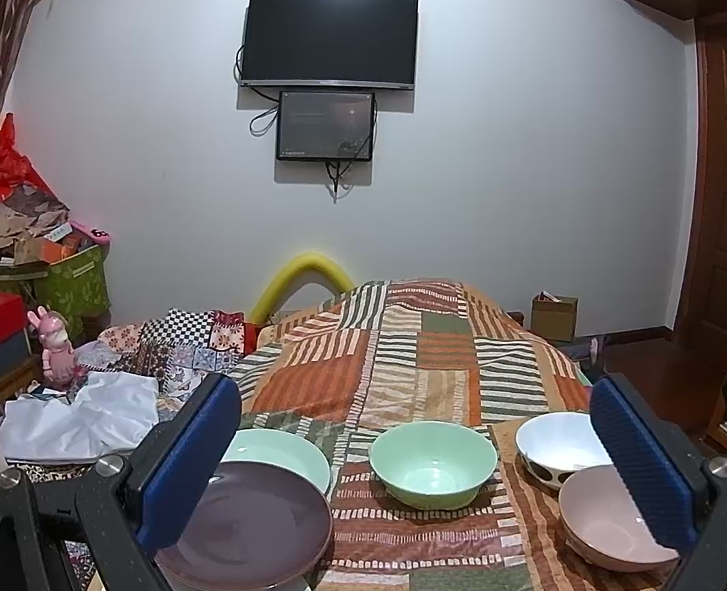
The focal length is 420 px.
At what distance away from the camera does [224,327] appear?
3.946 ft

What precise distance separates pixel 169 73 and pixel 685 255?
114.55 inches

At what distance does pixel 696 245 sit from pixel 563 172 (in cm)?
99.7

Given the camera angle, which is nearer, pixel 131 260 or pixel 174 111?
pixel 174 111

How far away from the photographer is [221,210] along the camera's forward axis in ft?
5.653

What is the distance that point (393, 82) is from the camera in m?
1.556

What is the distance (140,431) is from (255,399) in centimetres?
27.6

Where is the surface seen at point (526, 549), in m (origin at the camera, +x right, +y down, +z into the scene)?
(0.148, 0.252, 0.331)

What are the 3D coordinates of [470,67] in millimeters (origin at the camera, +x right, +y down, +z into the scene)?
(455, -1010, 1618)

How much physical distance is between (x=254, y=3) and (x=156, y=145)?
739 millimetres

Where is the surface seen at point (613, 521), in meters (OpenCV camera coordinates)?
(0.254, 0.252, 0.342)

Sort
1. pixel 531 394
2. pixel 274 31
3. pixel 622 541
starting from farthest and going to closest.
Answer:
1. pixel 274 31
2. pixel 531 394
3. pixel 622 541

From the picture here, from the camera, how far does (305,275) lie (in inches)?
71.78

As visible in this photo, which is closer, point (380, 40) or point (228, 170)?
point (380, 40)

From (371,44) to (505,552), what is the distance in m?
1.732

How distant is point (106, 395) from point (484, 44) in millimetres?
1935

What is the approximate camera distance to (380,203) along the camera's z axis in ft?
5.824

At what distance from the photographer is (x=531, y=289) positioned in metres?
1.967

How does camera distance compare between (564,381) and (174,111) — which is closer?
(564,381)

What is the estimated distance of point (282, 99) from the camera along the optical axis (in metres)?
1.540

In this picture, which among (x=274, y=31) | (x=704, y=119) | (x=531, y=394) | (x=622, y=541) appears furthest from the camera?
(x=704, y=119)

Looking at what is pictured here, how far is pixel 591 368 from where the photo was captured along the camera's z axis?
162.3 centimetres

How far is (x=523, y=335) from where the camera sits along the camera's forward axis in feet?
2.898
